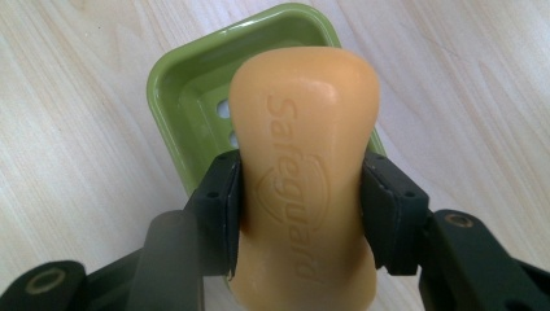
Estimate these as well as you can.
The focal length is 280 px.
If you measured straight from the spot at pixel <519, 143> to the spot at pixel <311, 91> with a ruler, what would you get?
~16.6cm
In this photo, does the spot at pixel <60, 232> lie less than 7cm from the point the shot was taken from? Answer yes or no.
no
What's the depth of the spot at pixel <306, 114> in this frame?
~7.2cm
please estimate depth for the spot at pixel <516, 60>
~16.4cm
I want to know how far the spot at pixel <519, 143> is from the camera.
~16.6cm
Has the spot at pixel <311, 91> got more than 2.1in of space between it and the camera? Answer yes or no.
yes
